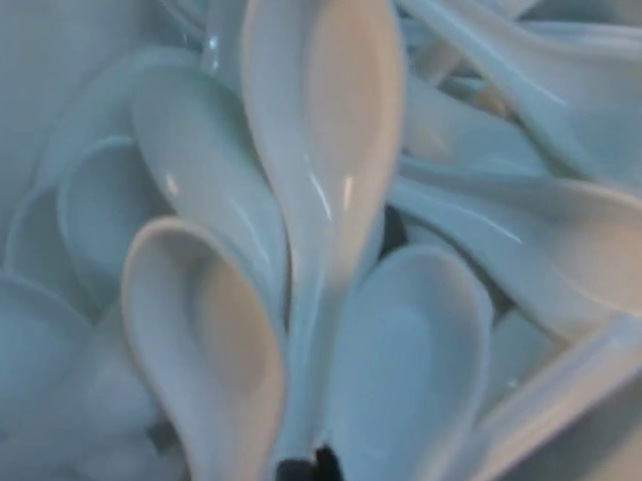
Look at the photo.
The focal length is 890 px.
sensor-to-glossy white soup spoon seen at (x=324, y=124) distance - 20.2 centimetres
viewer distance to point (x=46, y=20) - 25.1 centimetres
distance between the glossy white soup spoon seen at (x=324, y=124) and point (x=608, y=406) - 10.5 centimetres
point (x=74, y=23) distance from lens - 26.2 centimetres
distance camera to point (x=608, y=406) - 23.6 centimetres
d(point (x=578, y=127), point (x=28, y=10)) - 15.3 centimetres
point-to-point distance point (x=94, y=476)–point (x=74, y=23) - 13.2 centimetres
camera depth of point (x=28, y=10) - 24.5 centimetres
